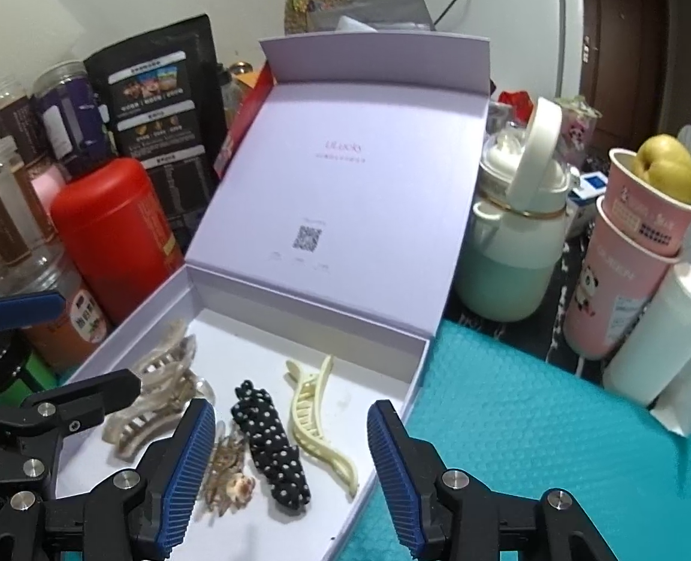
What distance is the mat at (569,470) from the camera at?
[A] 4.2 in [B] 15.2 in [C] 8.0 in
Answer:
C
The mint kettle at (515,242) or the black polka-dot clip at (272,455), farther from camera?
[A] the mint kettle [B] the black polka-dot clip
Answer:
A
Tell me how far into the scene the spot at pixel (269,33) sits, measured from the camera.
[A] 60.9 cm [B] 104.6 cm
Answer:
A
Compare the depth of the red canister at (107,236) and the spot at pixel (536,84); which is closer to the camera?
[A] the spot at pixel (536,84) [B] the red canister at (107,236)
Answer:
B
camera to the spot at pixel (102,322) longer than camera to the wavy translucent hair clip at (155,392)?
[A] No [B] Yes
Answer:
B
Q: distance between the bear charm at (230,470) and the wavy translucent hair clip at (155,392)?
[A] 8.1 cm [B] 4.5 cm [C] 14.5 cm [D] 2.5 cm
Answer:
A
